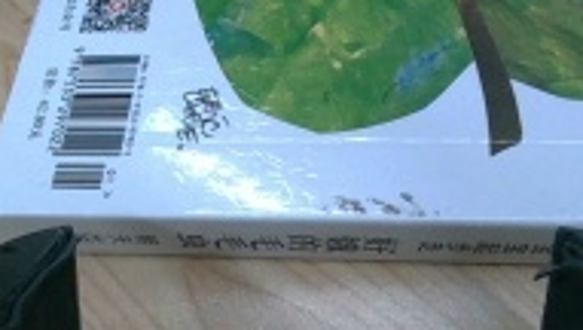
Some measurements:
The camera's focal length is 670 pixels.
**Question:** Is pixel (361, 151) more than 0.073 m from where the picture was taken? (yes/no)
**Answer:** yes

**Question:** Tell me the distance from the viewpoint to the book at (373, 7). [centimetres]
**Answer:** Somewhere near 13.3 cm.

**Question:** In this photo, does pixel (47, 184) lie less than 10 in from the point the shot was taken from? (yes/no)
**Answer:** yes

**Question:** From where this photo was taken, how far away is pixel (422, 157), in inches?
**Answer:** It's roughly 4.5 in from the lens.

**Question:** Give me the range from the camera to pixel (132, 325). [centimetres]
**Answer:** Around 12.0 cm.

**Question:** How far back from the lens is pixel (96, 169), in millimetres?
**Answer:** About 120 mm.

